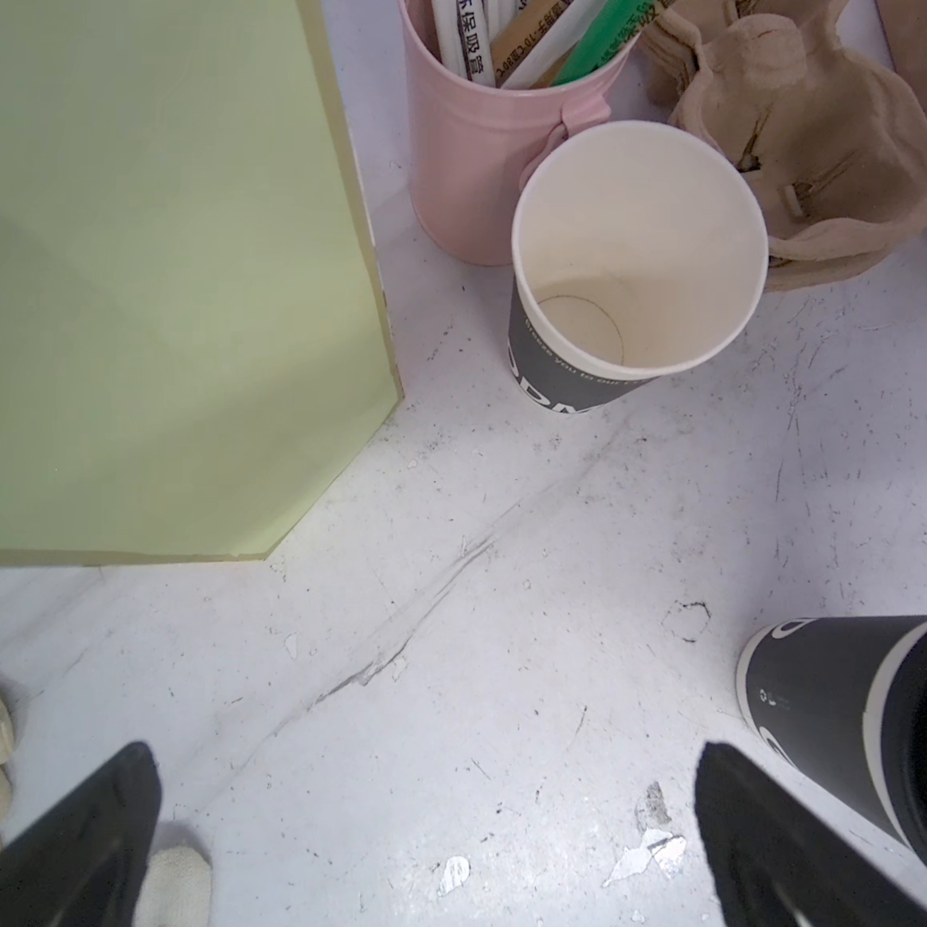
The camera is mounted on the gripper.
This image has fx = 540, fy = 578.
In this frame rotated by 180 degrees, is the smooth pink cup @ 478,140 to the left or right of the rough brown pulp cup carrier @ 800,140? right
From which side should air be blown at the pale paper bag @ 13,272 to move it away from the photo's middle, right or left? right
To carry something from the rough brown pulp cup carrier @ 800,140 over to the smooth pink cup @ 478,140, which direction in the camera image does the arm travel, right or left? left
